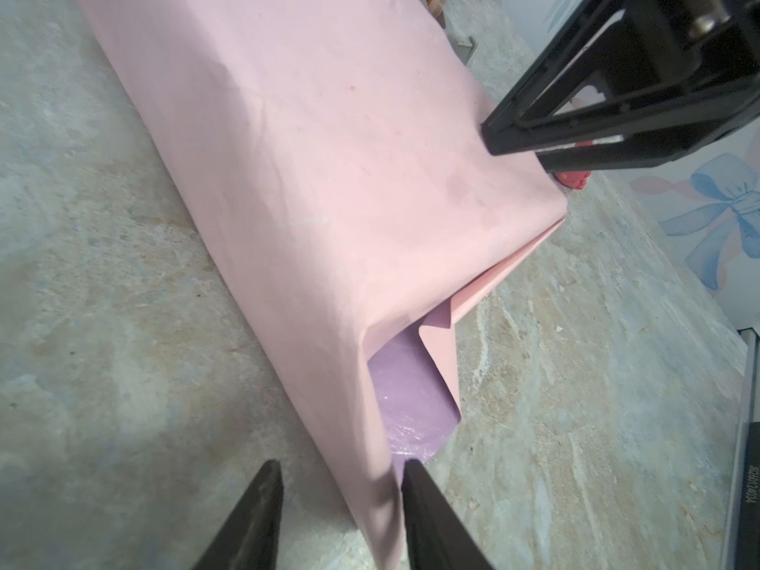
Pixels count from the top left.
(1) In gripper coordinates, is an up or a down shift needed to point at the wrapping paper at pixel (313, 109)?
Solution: Up.
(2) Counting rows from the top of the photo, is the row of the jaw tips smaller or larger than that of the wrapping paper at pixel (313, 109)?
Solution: Larger.
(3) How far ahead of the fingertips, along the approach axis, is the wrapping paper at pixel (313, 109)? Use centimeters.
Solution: Roughly 4.8 centimeters.
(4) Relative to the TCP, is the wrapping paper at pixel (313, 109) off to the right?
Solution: No.
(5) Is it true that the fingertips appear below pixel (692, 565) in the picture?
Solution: No.
